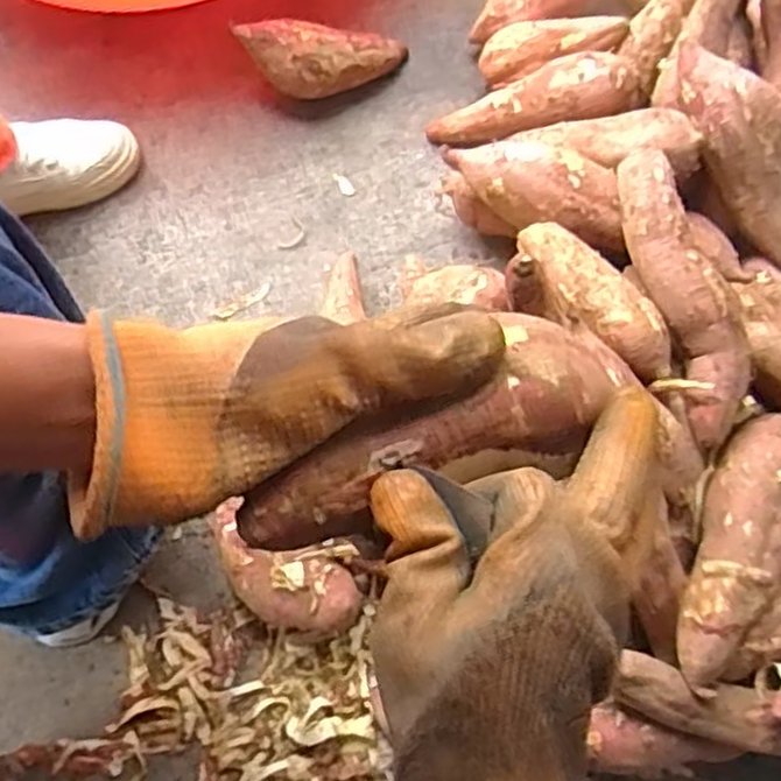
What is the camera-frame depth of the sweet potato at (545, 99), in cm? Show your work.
Edge pixels: (426, 129), (638, 80)
Physical size across the line of sight ≈ 22.0 cm
Size in the image = √((638 − 426)² + (129 − 80)²) = 218 px
Focal length ≈ 820 px
Depth = focal length × physical size ÷ size in the image = 820 × 22.0 ÷ 218 = 82.8 cm
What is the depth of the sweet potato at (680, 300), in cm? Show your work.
Edge pixels: (634, 152), (733, 424)
Physical size across the line of sight ≈ 23.8 cm
Size in the image = √((733 − 634)² + (424 − 152)²) = 289 px
Depth = focal length × physical size ÷ size in the image = 820 × 23.8 ÷ 289 = 67.5 cm
